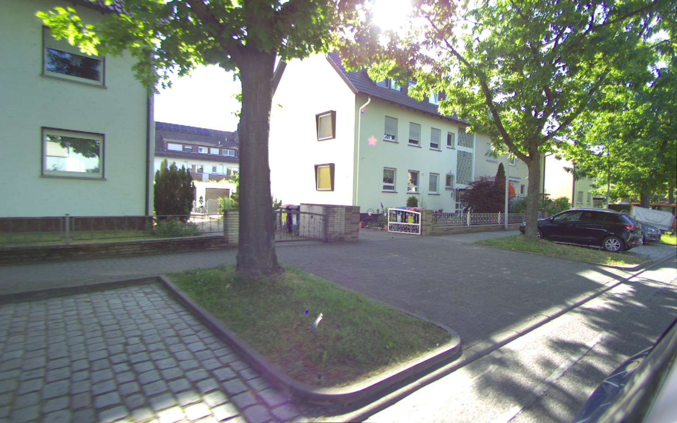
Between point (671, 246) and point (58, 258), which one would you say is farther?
point (671, 246)

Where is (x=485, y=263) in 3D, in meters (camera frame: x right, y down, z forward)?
(3.72, 1.32, 8.56)

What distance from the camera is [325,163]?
19332 millimetres

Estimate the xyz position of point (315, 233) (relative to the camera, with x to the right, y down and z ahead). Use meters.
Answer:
(-0.58, 0.75, 10.66)

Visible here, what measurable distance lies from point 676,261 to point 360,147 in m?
12.6

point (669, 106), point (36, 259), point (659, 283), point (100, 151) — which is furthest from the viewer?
point (669, 106)

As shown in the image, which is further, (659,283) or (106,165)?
(106,165)

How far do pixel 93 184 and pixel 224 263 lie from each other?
288 inches

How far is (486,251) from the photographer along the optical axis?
10.5m

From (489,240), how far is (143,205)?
12.0 m

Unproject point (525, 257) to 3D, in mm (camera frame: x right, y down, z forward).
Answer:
(5274, 1339, 9650)

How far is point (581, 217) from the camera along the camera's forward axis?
1326 cm

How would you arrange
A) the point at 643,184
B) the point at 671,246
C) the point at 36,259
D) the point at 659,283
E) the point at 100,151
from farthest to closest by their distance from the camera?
the point at 643,184 → the point at 671,246 → the point at 100,151 → the point at 659,283 → the point at 36,259

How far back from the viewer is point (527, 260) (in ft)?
30.4

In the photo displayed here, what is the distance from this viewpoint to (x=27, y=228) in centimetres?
1005

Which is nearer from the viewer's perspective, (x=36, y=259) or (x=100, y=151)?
(x=36, y=259)

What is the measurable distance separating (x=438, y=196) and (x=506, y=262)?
557 inches

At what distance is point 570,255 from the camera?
10.4m

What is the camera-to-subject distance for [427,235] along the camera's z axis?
13656 mm

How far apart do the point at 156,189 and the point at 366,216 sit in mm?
10328

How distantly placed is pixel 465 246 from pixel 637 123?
63.7 feet

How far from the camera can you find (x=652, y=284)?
23.9ft

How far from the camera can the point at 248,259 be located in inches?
220
